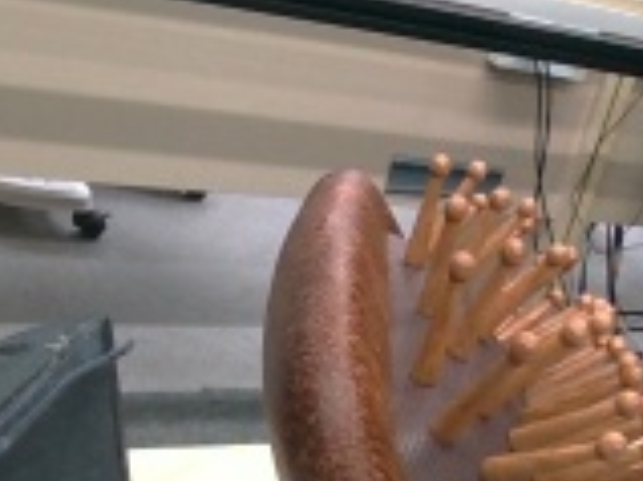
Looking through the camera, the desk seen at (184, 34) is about 127.6 centimeters away.
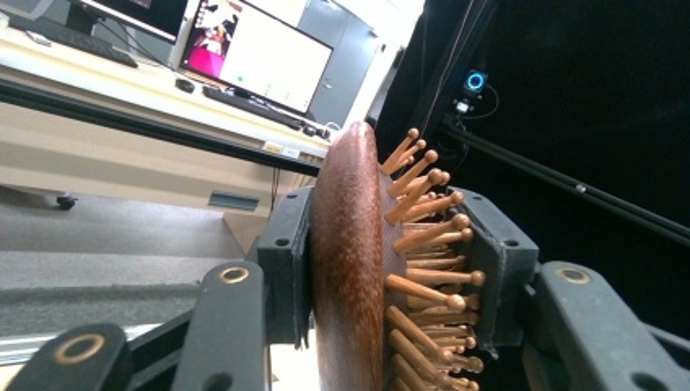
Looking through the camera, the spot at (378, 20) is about 431.2 centimeters away.
